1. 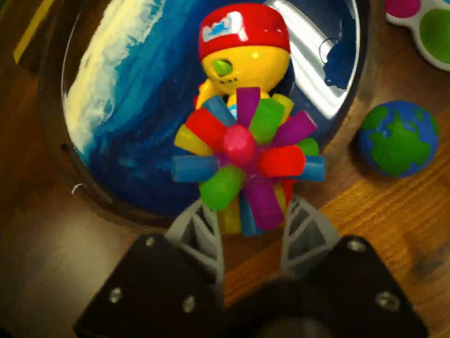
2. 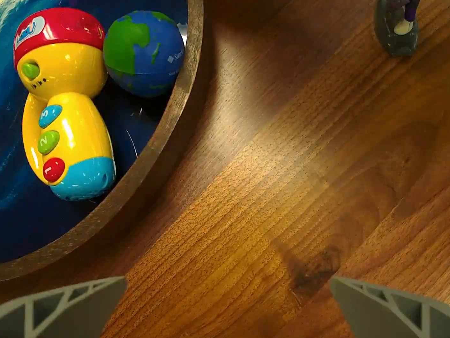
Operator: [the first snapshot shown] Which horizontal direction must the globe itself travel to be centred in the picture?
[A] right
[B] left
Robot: B
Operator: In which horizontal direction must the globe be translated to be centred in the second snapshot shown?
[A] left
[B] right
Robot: B
